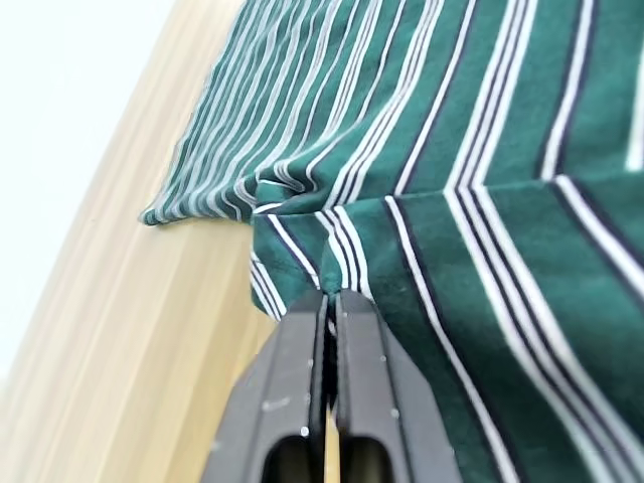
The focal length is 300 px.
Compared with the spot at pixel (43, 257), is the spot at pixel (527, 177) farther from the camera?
Nope.
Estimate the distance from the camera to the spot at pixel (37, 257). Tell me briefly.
Maybe 0.527 metres.
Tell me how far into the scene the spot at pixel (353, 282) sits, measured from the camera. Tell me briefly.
The spot at pixel (353, 282) sits about 0.093 metres away.
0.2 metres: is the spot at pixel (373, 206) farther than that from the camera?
Nope.
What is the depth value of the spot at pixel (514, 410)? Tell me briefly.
Its depth is about 0.066 metres.
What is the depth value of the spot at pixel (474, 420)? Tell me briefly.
0.068 metres or so.
